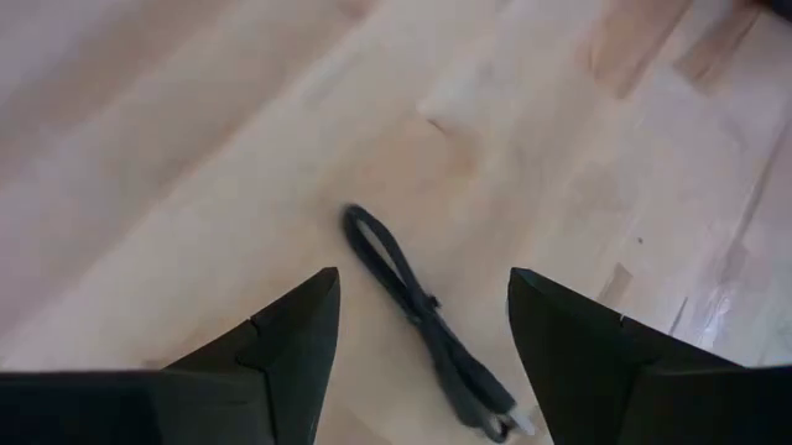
Estimate how far from the lens the stick at (427, 320) is. Give it in centimeters. A rough figure will do. ~17 centimeters
Please tell me if, in the camera image, the end effector must shift up or down to be aimed at the stick at (427, 320). down
